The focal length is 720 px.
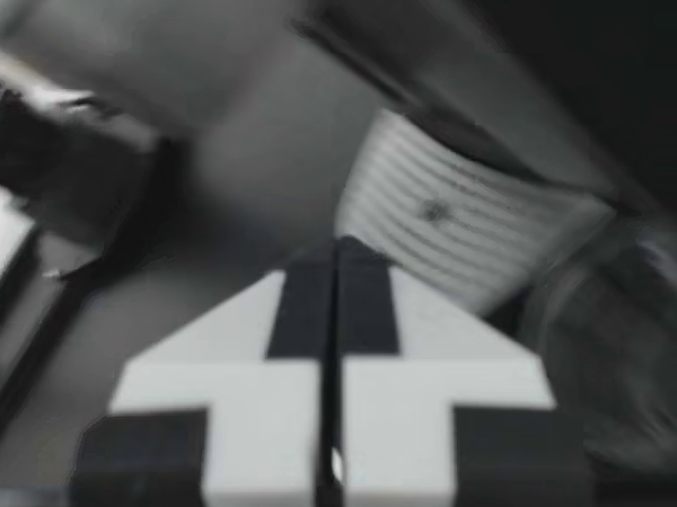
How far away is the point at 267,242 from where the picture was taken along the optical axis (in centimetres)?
55.1

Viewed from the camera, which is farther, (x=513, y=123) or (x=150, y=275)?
(x=150, y=275)

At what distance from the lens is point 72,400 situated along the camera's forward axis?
659 millimetres

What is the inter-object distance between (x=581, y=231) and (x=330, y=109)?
0.926ft

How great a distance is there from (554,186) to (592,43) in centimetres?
14.0

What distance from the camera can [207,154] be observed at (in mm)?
682

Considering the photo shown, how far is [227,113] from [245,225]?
156 millimetres

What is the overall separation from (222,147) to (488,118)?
0.404 meters

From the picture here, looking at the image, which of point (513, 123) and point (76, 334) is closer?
point (513, 123)

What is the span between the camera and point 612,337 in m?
0.319

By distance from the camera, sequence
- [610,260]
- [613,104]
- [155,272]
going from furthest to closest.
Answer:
1. [155,272]
2. [610,260]
3. [613,104]

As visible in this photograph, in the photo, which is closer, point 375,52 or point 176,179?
point 375,52

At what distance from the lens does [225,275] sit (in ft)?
1.879

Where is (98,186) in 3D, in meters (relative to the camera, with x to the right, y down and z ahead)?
(-0.237, -0.066, 0.707)

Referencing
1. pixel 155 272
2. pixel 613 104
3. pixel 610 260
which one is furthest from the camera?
pixel 155 272

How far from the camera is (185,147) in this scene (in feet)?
2.358

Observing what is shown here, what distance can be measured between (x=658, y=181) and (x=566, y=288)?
6.4cm

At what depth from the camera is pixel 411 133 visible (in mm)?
443

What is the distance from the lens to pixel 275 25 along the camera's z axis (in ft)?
2.287

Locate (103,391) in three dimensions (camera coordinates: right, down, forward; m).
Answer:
(-0.207, 0.122, 0.629)

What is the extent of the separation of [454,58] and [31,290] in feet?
2.346

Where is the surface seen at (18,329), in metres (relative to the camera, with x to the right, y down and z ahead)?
(-0.364, 0.087, 0.812)

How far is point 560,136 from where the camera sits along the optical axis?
282 mm
